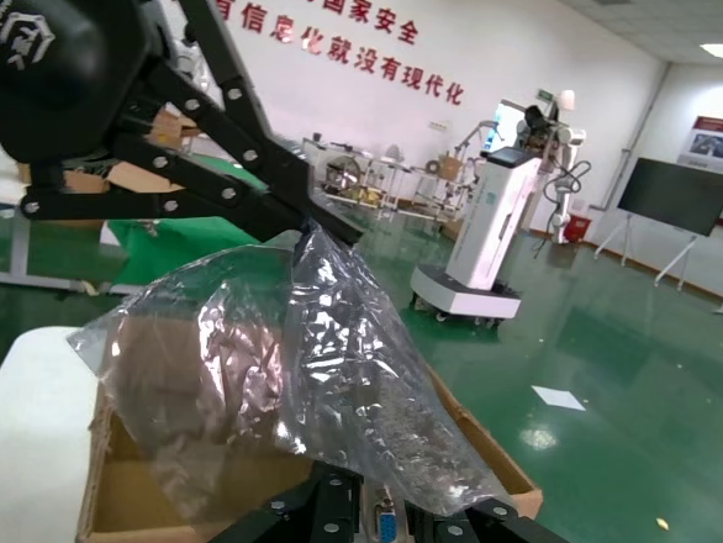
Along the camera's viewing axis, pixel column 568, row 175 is 301 cm out.
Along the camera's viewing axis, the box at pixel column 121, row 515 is 44 cm out.
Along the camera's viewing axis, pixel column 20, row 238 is 206 cm out.
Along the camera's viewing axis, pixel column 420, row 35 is 559 cm out.
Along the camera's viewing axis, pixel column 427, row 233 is 564 cm out.
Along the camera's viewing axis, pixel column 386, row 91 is 567 cm out.
